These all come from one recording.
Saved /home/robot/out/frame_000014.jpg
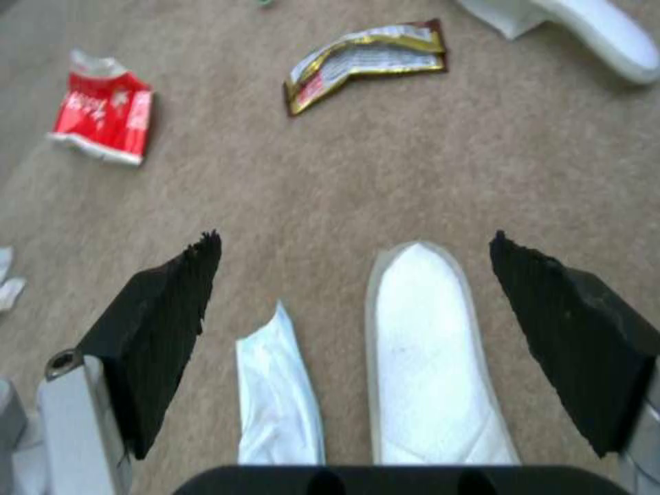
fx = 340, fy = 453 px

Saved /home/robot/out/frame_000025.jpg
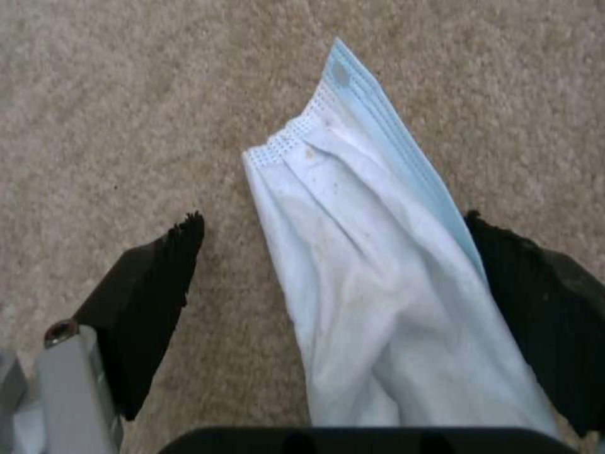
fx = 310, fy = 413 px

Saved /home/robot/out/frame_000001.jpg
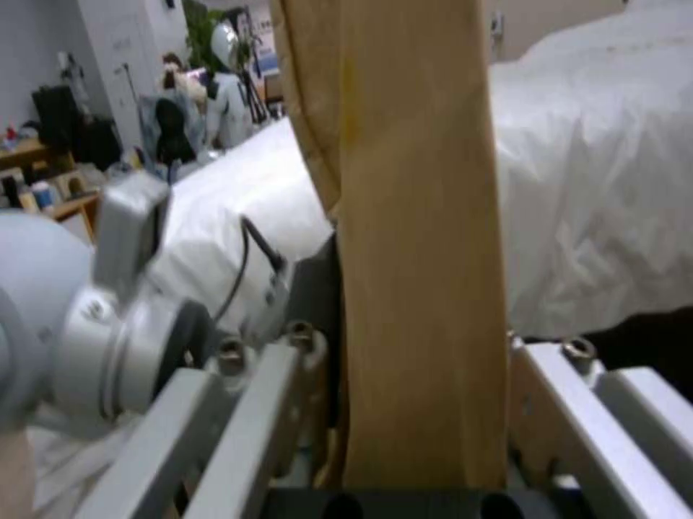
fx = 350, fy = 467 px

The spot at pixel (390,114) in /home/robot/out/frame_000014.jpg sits 35.1 cm from the camera.
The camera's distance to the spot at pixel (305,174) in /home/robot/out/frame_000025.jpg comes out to 12.7 cm.
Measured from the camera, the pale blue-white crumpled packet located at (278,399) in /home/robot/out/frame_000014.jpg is 24.5 cm away.
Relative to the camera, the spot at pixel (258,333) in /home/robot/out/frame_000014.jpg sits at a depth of 27.1 cm.
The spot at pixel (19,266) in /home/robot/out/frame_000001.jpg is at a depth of 20.4 cm.
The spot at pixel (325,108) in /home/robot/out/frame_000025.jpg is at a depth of 13.6 cm.
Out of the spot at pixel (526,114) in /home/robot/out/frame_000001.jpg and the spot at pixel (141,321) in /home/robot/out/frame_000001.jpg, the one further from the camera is the spot at pixel (526,114) in /home/robot/out/frame_000001.jpg.
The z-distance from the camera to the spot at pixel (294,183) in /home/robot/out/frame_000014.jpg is 33.7 cm.
